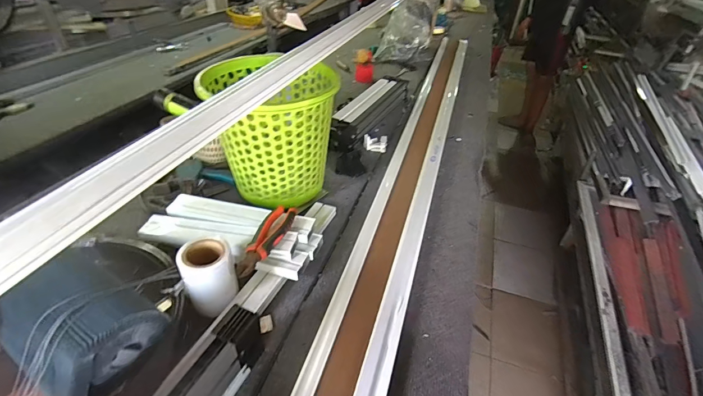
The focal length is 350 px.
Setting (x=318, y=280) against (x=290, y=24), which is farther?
(x=290, y=24)

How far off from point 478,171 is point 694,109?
5.174ft

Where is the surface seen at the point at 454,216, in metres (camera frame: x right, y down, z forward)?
(0.221, 0.040, 0.752)

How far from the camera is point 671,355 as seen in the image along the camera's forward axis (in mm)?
1001

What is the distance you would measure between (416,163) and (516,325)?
1238 millimetres

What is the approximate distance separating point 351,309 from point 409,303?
9.7 cm

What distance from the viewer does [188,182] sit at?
0.759m

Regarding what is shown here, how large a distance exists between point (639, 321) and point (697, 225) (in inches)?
16.71

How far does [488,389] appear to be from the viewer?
1527 millimetres

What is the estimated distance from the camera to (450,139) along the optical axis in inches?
39.54

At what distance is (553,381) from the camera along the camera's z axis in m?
1.503

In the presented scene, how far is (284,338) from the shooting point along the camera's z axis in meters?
0.506

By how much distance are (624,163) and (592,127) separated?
332 mm

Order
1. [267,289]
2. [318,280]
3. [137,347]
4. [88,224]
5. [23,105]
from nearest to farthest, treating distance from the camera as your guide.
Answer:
[88,224] → [137,347] → [267,289] → [318,280] → [23,105]

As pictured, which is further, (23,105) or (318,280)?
(23,105)

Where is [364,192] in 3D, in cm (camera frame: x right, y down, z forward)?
(2.9, -1.3, 79.7)

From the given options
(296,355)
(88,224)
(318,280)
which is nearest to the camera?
(88,224)

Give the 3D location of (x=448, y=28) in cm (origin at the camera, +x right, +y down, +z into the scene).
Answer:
(57.4, -99.7, 207.0)

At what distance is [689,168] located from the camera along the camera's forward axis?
50.97 inches

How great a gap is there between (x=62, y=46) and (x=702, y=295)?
248.4cm

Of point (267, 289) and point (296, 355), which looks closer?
point (296, 355)

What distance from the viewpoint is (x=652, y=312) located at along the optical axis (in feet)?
3.580

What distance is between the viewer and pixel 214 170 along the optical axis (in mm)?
789
